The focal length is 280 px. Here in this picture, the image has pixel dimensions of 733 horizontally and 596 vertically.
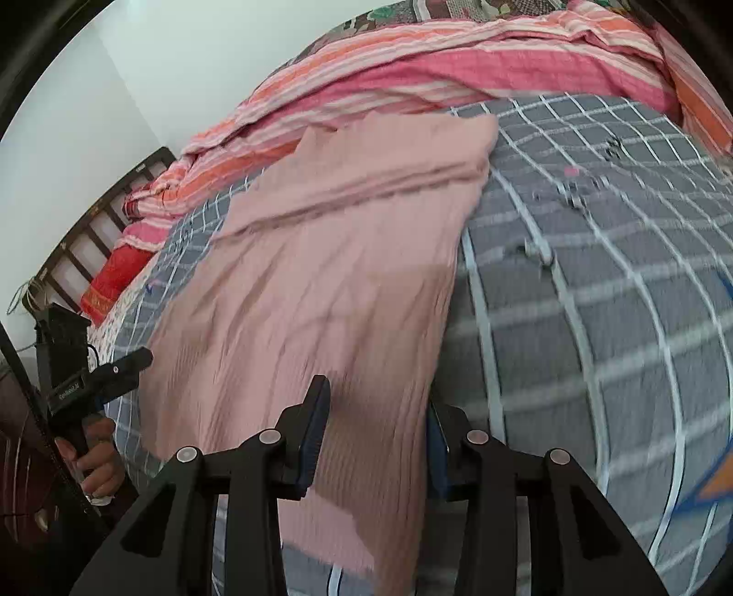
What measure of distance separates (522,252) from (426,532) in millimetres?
140

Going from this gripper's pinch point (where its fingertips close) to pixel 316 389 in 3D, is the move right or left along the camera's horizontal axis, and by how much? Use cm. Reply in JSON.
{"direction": "left", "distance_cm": 2.3}

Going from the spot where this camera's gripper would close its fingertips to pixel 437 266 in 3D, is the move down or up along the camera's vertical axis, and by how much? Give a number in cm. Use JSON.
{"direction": "up", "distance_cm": 6.1}

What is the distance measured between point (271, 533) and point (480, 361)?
0.322 feet

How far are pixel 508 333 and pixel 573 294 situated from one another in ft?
0.12

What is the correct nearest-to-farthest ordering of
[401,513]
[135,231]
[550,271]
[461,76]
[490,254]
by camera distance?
[401,513] → [550,271] → [490,254] → [461,76] → [135,231]

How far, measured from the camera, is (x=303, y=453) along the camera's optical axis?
0.07m

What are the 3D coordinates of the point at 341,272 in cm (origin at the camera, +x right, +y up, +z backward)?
(-2.0, 2.6, -18.0)

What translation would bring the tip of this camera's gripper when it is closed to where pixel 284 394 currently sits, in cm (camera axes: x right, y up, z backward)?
(-4.6, -0.6, -0.8)

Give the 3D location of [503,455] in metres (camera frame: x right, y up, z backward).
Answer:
(0.038, -0.041, -0.067)

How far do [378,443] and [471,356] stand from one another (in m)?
0.05

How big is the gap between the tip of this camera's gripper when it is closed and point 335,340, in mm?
32

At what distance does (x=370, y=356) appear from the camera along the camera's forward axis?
0.13m

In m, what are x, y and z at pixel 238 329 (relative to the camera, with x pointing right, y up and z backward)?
(-0.097, -0.013, -0.190)

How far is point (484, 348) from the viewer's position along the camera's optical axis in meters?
0.11

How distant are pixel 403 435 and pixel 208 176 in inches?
30.05

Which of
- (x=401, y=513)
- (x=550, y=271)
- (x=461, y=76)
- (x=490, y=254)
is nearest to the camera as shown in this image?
(x=401, y=513)

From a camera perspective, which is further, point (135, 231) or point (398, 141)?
point (135, 231)

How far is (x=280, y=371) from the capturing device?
0.15 meters

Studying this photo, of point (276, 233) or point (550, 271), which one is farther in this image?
point (276, 233)

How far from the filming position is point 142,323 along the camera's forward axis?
0.33 m

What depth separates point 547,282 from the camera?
0.373ft

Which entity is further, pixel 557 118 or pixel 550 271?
pixel 557 118

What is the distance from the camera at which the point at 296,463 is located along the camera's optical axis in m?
0.07

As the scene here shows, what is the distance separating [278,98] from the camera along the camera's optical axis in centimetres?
40.3

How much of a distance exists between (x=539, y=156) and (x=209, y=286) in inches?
14.30

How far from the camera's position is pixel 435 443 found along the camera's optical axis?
8.6cm
